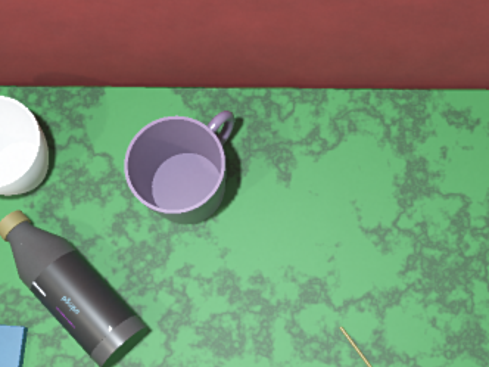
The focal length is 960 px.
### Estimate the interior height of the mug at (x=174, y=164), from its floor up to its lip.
3.4 in

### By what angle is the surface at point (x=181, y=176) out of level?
0 degrees

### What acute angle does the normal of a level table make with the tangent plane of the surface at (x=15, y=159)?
90 degrees

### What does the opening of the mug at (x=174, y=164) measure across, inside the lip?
3.3 in

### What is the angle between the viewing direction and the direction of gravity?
14 degrees

